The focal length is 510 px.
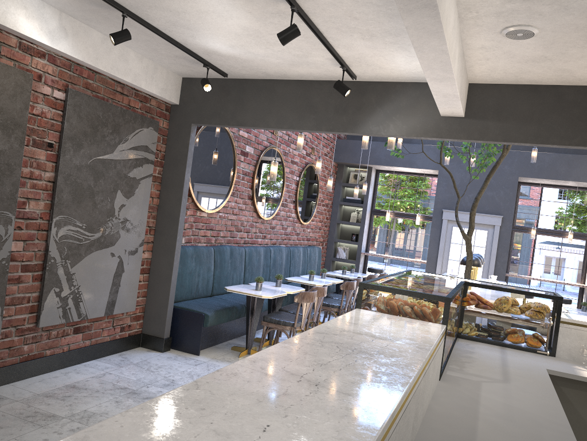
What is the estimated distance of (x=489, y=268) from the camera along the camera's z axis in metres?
9.88

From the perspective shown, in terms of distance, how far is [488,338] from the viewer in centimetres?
396

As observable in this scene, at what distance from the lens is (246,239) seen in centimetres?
773

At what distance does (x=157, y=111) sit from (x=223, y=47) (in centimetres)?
137

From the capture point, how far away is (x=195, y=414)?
3.67ft

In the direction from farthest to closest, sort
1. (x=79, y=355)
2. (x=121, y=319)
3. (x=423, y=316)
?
(x=121, y=319), (x=79, y=355), (x=423, y=316)

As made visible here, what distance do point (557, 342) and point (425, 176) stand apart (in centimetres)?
767

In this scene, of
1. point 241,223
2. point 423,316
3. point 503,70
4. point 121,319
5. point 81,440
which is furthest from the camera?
point 241,223

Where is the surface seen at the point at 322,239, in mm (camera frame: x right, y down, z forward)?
(632, 301, 11095)

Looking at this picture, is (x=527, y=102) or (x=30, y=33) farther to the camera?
(x=527, y=102)

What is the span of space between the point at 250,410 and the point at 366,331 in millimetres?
1182

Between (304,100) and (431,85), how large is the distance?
5.40ft

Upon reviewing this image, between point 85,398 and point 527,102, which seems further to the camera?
point 527,102

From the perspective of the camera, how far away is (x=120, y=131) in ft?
16.0

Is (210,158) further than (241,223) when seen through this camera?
No

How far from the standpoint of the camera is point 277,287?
636cm

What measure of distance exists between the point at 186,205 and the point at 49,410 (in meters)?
2.52

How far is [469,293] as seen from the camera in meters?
4.02

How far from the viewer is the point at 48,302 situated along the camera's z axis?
4.33 metres

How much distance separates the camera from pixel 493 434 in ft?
6.72

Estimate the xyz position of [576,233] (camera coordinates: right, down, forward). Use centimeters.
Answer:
(558, 16, 1000)

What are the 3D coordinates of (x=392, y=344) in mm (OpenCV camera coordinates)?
(407, 488, 2092)

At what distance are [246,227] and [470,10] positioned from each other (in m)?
5.13
